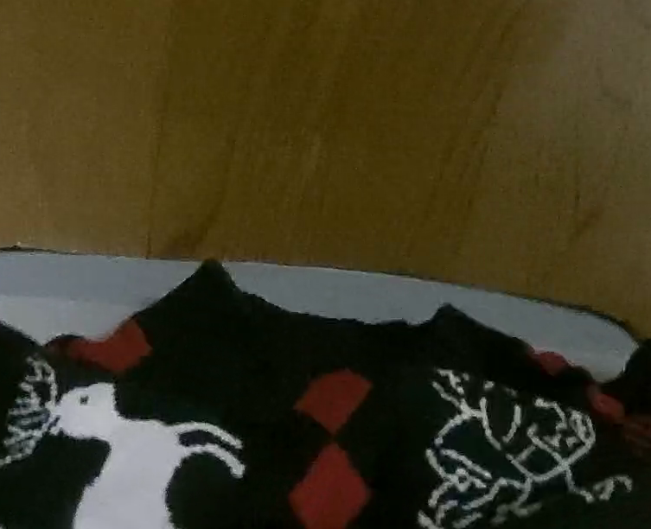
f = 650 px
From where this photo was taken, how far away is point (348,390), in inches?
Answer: 8.1 inches
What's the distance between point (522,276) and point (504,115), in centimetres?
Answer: 10.7 centimetres
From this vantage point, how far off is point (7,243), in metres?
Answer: 0.306 metres
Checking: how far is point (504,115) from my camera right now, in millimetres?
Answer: 352 millimetres
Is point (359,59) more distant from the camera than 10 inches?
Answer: Yes
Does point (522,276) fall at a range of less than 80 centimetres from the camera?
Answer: Yes
